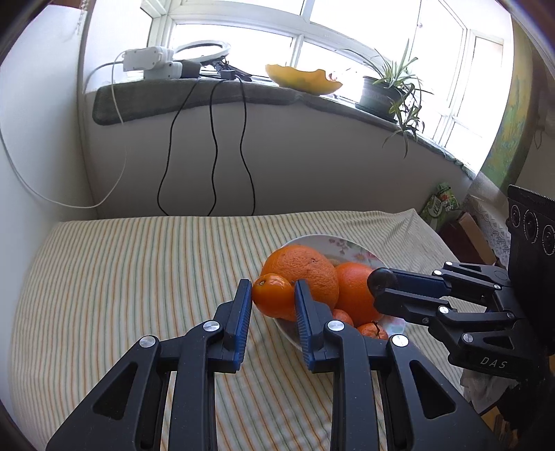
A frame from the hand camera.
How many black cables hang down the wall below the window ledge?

Three

How far back from the lens is the potted plant seen at <384, 90>?

17.2 inches

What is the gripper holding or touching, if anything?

A small, round orange fruit

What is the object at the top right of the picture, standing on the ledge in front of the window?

A potted plant

